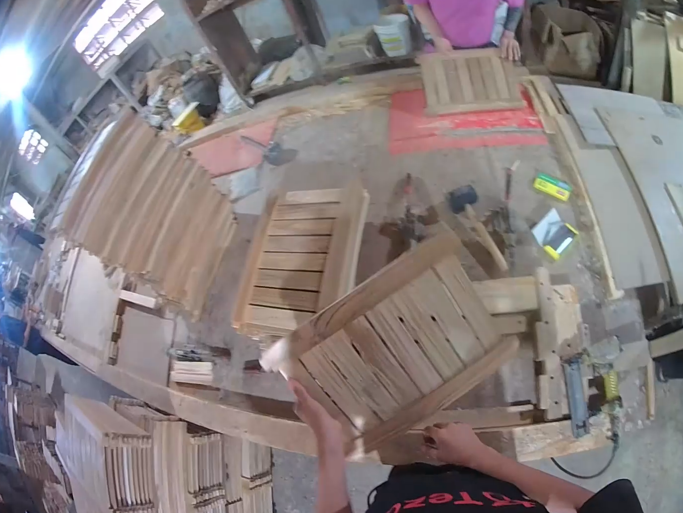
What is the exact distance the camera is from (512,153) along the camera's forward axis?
94.5cm

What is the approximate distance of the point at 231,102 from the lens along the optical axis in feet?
11.36

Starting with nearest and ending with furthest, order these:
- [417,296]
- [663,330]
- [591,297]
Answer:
[417,296], [591,297], [663,330]

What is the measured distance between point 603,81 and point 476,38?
2.26 metres

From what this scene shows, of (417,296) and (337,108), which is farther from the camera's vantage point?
(337,108)

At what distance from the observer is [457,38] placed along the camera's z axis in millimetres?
1031

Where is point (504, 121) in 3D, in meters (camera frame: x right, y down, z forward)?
(0.626, -0.550, 1.008)

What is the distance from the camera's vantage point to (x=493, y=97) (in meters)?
1.03

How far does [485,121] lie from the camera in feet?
3.41

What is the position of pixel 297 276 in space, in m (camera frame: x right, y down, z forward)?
(-0.112, 0.049, 0.765)

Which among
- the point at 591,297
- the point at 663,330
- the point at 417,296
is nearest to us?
the point at 417,296

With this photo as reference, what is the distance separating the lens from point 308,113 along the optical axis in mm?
1434

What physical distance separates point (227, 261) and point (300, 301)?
56.3 cm

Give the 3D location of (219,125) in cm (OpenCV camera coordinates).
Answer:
(-75.3, -76.4, 160.2)

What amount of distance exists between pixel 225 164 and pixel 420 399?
1.40 metres

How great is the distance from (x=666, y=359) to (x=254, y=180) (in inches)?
86.57

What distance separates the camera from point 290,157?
1301 mm

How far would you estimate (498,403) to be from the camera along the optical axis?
25.25 inches

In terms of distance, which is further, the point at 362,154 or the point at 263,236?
the point at 362,154

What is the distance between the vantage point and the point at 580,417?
1.576 ft

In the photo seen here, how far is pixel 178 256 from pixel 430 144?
3.396 feet

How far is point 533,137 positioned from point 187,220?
4.398 ft

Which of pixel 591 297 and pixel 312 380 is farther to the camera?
pixel 591 297
